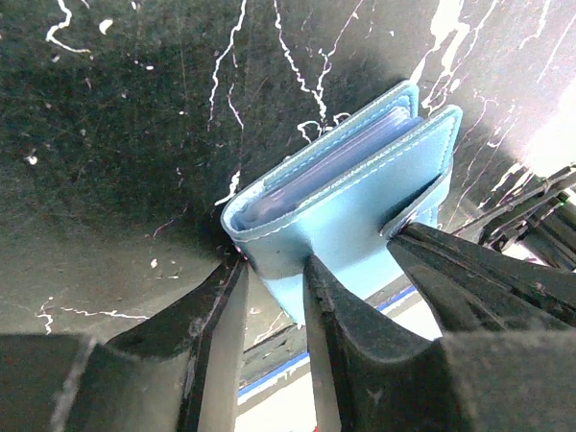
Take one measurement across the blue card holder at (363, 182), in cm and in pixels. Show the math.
Actual size ≈ 7.8 cm
Edges: (258, 275), (453, 142)
Size in the image = sqrt((453 - 258)^2 + (275 - 142)^2) = 236 px
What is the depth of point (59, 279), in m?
0.105
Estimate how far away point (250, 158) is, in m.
0.114
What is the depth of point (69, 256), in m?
0.102
